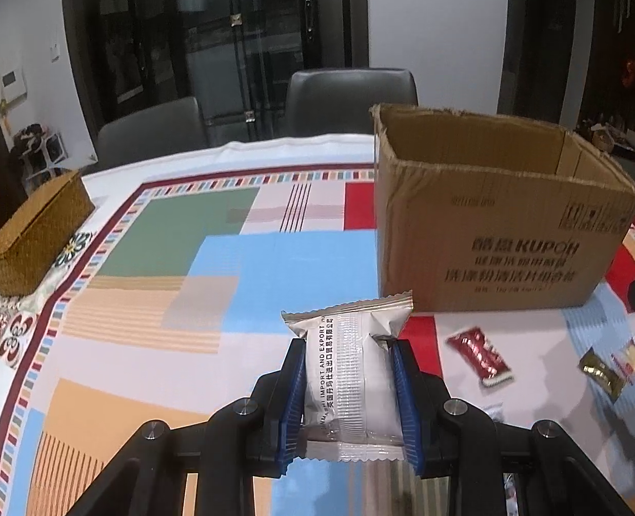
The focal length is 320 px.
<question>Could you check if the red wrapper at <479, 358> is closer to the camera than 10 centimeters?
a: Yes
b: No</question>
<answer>b</answer>
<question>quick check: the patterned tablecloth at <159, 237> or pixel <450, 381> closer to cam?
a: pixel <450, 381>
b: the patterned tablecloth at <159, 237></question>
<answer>a</answer>
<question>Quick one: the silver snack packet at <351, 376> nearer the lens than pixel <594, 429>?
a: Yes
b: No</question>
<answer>a</answer>
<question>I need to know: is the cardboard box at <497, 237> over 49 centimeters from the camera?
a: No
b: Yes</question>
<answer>a</answer>
